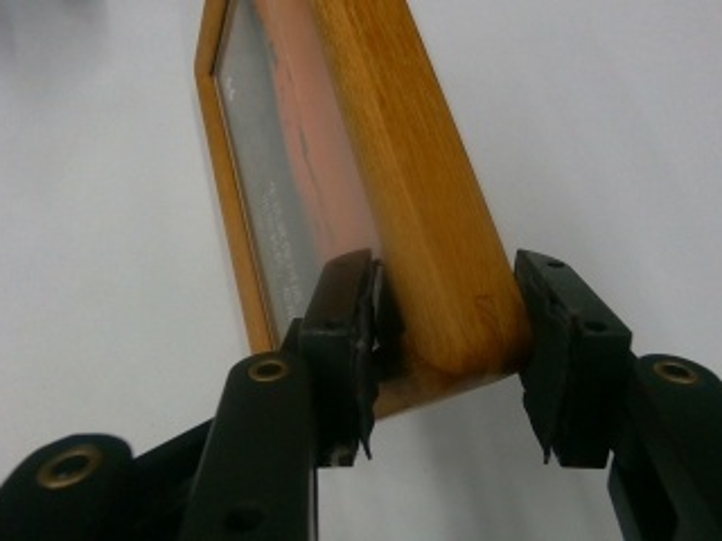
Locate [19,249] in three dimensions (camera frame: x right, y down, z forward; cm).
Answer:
(-13.9, -0.9, 20.9)

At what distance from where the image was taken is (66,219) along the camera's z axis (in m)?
0.213

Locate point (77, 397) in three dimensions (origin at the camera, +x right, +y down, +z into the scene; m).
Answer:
(-0.105, 0.048, 0.190)

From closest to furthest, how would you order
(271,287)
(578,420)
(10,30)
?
1. (578,420)
2. (271,287)
3. (10,30)

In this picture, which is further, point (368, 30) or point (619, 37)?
point (619, 37)

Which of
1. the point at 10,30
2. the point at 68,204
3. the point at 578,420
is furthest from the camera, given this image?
the point at 10,30

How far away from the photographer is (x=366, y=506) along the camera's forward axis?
179 millimetres

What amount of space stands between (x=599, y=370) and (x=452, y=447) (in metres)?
0.126

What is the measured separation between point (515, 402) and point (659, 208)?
0.117 m

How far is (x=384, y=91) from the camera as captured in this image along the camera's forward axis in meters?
0.089

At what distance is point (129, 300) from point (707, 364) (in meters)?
0.240

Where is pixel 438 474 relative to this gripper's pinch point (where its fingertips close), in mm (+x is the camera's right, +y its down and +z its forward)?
(13, 70, 71)

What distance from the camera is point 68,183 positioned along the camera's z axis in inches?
8.60

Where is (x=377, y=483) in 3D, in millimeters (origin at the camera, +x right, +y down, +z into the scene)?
(7, 79, 181)

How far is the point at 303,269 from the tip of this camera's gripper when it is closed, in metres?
0.043

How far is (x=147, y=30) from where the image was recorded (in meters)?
0.246

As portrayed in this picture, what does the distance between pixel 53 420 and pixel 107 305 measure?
0.045 metres

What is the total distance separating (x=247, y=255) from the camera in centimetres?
19.7

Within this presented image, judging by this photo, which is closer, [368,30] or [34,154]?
[368,30]

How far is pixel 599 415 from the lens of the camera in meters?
0.073

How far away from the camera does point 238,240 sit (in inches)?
7.88

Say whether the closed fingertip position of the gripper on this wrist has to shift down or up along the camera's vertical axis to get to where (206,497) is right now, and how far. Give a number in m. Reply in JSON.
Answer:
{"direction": "down", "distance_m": 0.017}

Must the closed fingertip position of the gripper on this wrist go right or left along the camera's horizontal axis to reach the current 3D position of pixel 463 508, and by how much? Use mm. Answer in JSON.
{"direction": "right", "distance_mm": 22}

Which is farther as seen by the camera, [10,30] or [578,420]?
[10,30]

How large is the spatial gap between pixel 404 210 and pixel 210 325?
0.450 ft

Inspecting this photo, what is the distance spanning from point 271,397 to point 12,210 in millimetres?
203

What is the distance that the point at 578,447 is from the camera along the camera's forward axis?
76mm
